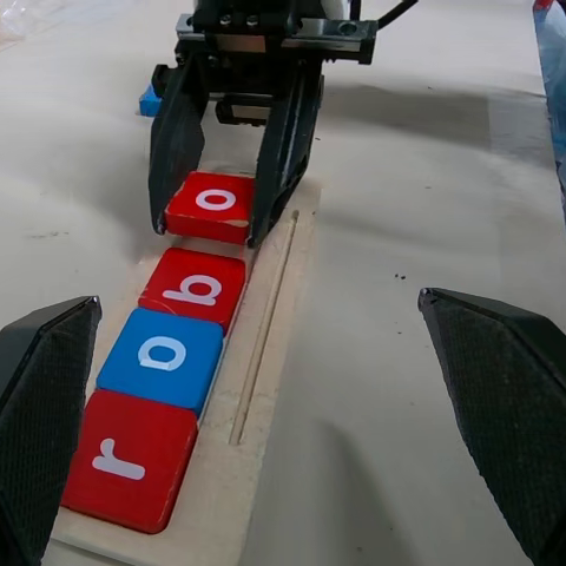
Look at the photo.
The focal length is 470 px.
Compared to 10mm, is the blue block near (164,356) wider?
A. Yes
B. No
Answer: A
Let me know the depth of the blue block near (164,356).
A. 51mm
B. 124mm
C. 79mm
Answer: B
